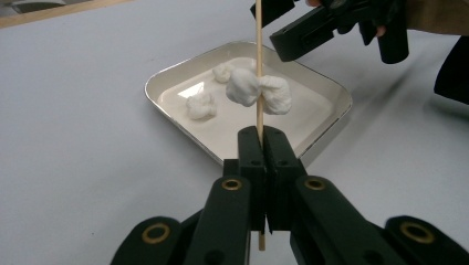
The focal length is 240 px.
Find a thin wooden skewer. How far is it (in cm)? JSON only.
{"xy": [261, 102], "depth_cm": 11.2}
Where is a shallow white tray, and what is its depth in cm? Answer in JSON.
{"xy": [321, 103], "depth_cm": 24.0}
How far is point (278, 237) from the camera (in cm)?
14.5
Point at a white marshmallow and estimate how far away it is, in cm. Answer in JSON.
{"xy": [200, 105], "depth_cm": 20.7}
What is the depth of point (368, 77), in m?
0.28
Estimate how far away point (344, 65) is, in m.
0.30
